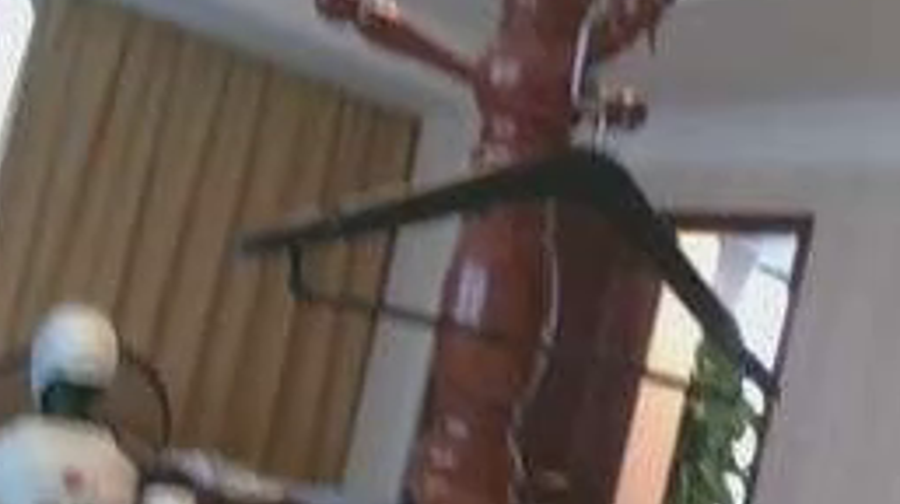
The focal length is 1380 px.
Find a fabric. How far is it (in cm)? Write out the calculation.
Position in the image: (159, 145)
Edges: (152, 358), (252, 59)
Size in the image = sqrt((252 - 152)^2 + (358 - 59)^2) = 315 px
Actual size ≈ 114.5 cm
Distance from the camera = focal length * actual size / size in the image = 1380 * 114.5 / 315 = 501.6 cm
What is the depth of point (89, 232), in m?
4.559
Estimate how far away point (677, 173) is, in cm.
544.1
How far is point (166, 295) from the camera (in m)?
4.776
